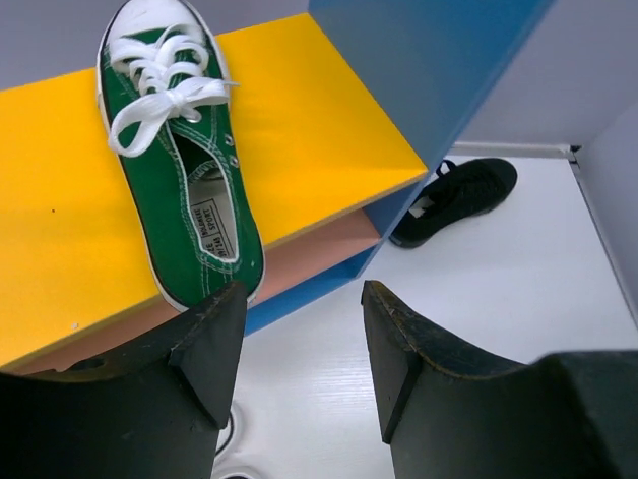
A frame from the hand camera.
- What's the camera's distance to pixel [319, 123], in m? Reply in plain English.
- The distance from the camera to pixel [319, 123] is 0.318 metres.
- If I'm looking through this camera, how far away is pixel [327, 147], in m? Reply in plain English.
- The distance between the lens and pixel [327, 147] is 0.309 metres.
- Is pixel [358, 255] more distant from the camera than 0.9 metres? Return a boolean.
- False
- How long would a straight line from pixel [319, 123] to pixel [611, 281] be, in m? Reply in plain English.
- The direct distance between pixel [319, 123] and pixel [611, 281] works out to 0.583 metres.
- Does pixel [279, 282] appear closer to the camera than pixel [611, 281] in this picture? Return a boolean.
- True
